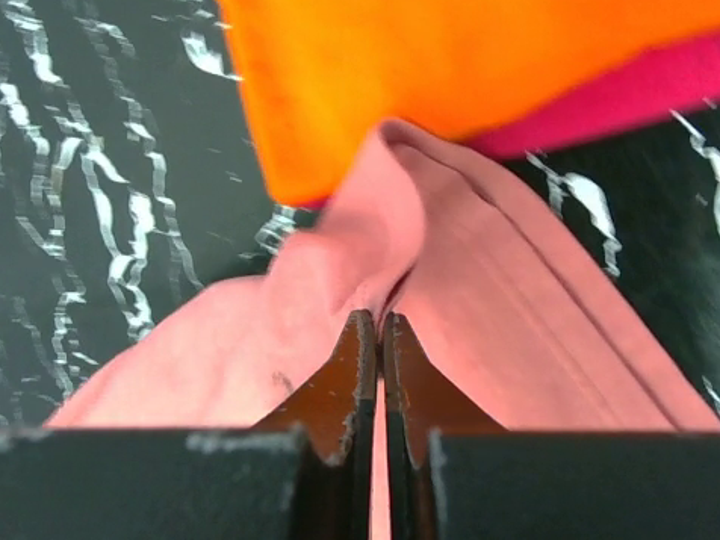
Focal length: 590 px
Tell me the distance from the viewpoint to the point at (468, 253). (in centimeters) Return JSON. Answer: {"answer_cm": 22.1}
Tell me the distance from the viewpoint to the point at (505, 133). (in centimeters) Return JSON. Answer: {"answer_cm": 20.9}
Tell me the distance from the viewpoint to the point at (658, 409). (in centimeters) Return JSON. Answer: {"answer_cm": 21.0}
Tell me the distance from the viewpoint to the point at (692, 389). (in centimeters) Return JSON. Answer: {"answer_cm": 20.7}
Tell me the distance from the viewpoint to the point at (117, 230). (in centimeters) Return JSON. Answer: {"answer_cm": 32.7}
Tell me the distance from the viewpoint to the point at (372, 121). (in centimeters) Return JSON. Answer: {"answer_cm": 21.1}
